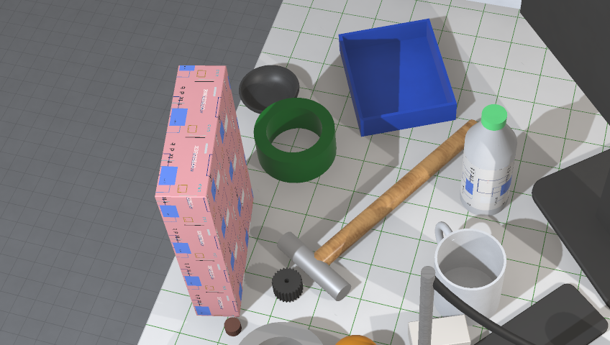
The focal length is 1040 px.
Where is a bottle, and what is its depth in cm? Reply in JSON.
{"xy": [488, 163], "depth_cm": 126.0}
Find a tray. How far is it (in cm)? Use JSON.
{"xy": [396, 77], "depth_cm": 149.7}
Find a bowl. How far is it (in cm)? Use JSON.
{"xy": [267, 87], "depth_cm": 150.4}
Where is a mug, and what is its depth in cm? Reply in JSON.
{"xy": [470, 269], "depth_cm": 131.1}
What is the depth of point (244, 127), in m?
1.47
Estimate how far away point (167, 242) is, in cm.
228.7
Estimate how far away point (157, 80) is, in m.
2.56
